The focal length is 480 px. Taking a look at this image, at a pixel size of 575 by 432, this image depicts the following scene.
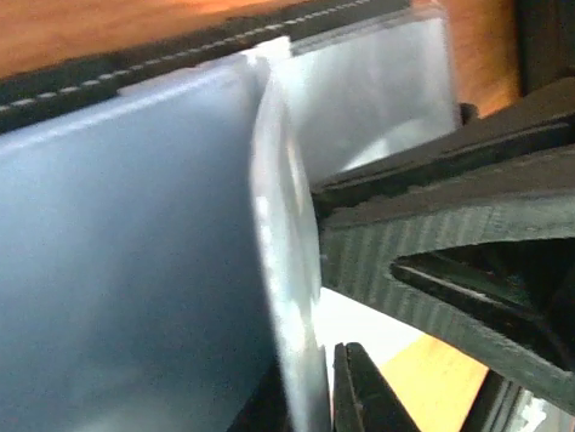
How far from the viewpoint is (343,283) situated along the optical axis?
0.328ft

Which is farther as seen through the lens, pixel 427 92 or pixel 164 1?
pixel 427 92

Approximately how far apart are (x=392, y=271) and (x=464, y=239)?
0.054 ft

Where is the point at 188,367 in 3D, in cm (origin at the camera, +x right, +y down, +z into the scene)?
(-1.8, 2.8, 9.0)

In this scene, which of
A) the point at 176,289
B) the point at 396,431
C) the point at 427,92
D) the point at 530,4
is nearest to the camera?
the point at 396,431

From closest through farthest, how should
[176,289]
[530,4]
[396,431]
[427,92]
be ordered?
1. [396,431]
2. [176,289]
3. [427,92]
4. [530,4]

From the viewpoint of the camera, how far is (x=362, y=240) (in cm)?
9.4

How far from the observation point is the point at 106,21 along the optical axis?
0.071 metres

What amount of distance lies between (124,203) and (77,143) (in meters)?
0.011

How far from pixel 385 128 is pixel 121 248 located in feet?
0.277

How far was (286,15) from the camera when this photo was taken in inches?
3.93

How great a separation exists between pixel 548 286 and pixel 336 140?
6.4cm

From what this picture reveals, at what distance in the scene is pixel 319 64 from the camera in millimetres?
108

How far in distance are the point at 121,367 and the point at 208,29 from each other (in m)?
0.060

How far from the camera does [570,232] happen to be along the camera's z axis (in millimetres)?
84

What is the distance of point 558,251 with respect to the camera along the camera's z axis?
0.112 meters

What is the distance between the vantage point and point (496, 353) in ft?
0.338

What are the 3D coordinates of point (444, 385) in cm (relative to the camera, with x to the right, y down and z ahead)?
(7.2, 7.7, 21.5)

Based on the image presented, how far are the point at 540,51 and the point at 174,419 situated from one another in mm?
229

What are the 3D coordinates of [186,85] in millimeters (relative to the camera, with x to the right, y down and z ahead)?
(-17, -22, 79)

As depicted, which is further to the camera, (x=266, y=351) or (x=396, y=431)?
(x=266, y=351)

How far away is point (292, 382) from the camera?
0.255 feet

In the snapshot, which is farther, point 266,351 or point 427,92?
point 427,92
